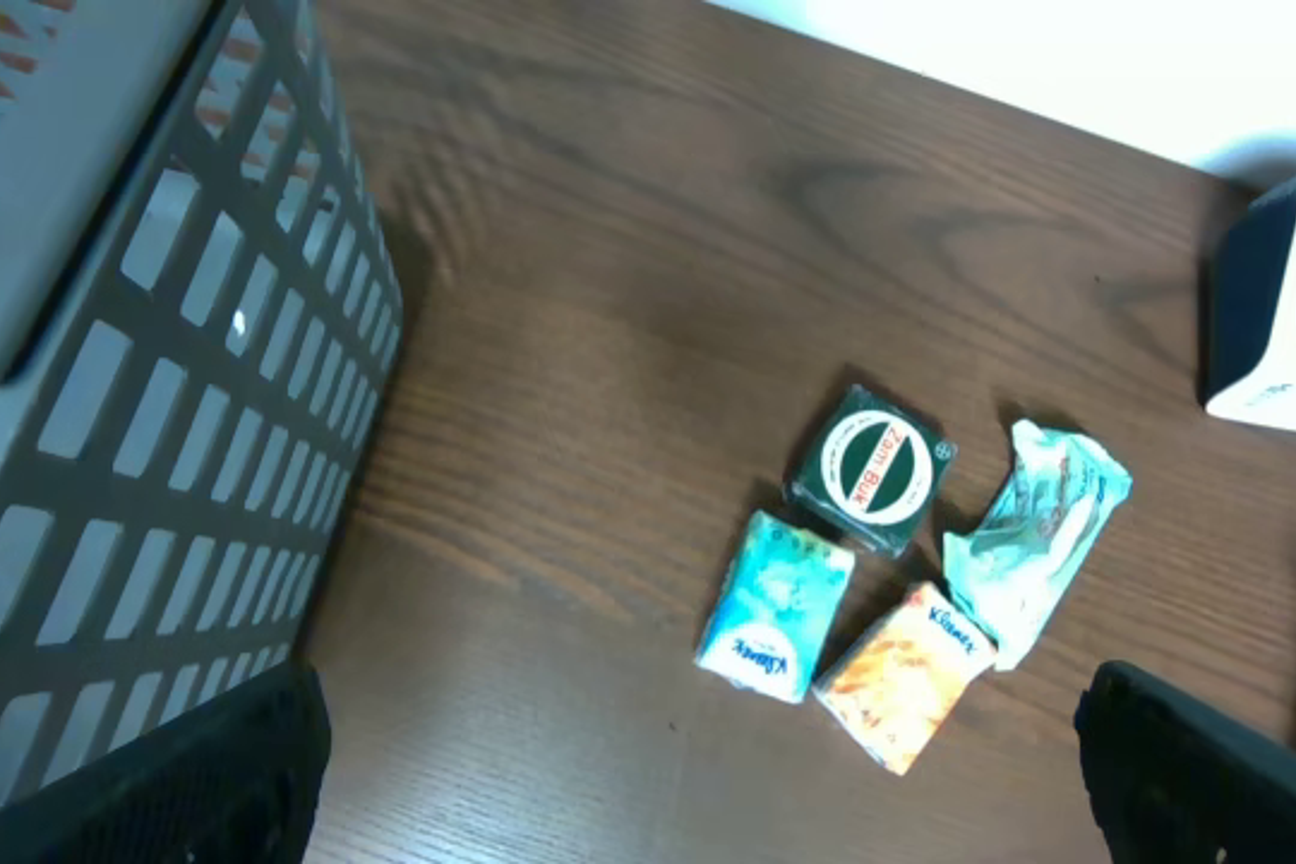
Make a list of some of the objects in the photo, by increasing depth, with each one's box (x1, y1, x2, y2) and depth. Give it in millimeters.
1. teal tissue packet: [696, 511, 854, 703], 350 mm
2. crumpled light green wrapper: [943, 420, 1133, 670], 361 mm
3. dark green square box: [787, 386, 955, 557], 378 mm

